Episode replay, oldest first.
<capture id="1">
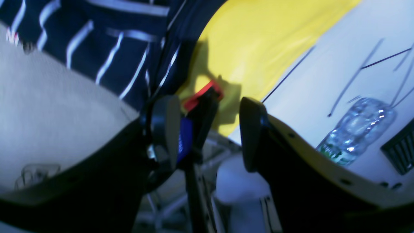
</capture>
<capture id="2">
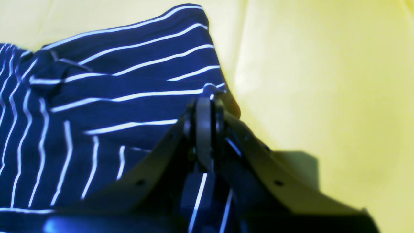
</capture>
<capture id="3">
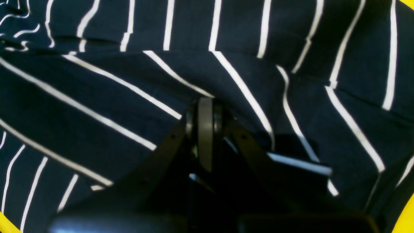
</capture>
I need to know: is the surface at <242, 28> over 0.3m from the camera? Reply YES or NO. NO
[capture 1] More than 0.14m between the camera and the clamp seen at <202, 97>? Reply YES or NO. YES
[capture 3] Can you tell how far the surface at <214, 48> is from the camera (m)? 0.124
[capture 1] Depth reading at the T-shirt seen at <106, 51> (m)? 0.178
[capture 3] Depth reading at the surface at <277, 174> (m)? 0.061
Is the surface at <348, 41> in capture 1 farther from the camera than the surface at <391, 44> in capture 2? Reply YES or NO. YES
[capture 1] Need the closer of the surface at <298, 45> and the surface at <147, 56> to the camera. surface at <147, 56>
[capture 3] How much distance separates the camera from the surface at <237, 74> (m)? 0.116
